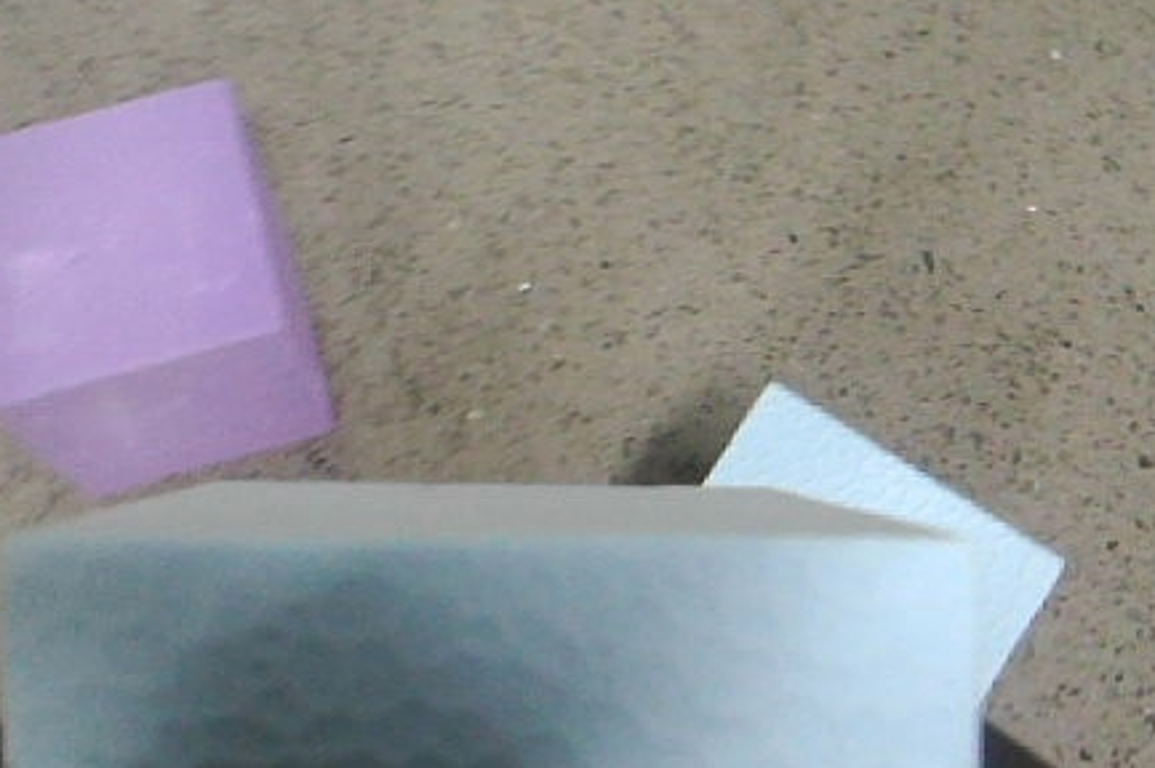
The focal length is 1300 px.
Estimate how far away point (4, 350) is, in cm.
25.3
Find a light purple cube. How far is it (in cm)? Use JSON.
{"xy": [140, 310], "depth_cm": 25.5}
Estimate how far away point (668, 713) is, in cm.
8.0
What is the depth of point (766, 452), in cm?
23.7
